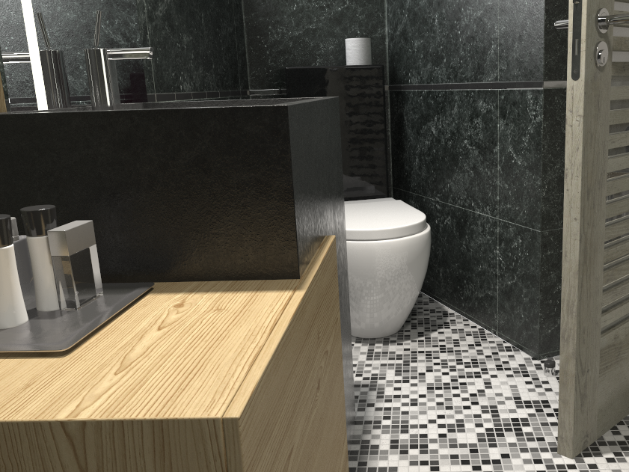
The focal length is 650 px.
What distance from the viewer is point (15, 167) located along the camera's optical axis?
1280 millimetres

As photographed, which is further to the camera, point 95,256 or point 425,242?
point 95,256

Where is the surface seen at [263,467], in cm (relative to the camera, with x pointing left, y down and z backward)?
(6, 29, -84)

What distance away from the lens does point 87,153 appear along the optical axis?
125cm

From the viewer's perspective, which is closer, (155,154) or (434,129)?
(155,154)

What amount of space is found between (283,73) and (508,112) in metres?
1.24

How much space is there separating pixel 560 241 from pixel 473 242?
504 mm

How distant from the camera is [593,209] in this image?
170 cm

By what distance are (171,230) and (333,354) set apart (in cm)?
48

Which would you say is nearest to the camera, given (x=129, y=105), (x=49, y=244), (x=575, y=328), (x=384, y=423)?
(x=49, y=244)

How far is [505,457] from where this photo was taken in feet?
6.13

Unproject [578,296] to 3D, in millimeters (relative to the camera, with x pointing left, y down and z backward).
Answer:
(-722, 166, -1717)

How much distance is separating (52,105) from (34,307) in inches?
21.3

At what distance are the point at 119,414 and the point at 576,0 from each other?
1413 millimetres

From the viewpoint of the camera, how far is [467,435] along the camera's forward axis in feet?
6.58

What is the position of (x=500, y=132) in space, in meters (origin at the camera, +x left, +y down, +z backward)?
(-0.74, -0.41, -2.55)

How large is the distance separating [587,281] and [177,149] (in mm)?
1158

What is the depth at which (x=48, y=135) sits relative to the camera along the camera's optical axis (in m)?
1.26

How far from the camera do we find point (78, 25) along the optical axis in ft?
5.40

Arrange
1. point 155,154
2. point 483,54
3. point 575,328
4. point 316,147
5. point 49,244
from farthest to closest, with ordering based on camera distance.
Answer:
1. point 483,54
2. point 575,328
3. point 316,147
4. point 155,154
5. point 49,244

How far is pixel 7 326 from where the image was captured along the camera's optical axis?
1083 millimetres

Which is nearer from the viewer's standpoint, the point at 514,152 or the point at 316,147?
the point at 316,147

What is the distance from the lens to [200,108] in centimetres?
120
